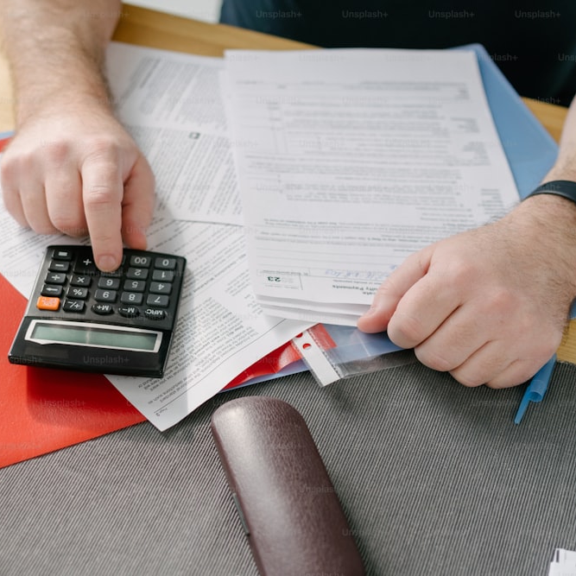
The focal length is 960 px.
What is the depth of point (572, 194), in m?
0.66
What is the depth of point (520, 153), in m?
0.73
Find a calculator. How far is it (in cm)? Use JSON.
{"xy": [100, 313], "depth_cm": 61.5}
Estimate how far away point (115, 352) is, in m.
0.60
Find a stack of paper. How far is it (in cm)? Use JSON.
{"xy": [357, 168], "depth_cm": 70.9}
